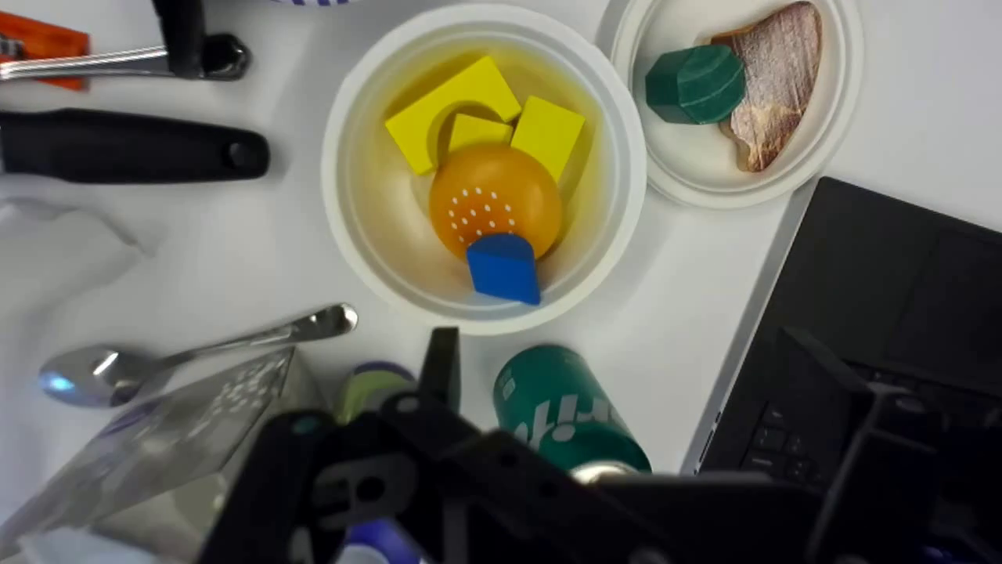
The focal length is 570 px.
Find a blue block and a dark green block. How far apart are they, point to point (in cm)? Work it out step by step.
Blue block: pixel (505, 269), depth ≈ 28.2 cm
Dark green block: pixel (694, 84), depth ≈ 29.4 cm
Difference across the image ≈ 13.5 cm
Depth difference = 29.4 - 28.2 = 1.2 cm
Straight-line distance = √(difference across the image² + depth difference²) = √(13.5² + 1.2²) = 13.6 cm
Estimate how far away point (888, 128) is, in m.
0.36
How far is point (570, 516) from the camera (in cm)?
7.8
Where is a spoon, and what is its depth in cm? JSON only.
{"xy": [196, 352], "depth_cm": 33.1}
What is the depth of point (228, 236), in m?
0.32
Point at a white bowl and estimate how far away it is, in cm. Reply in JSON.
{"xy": [363, 195], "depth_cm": 27.6}
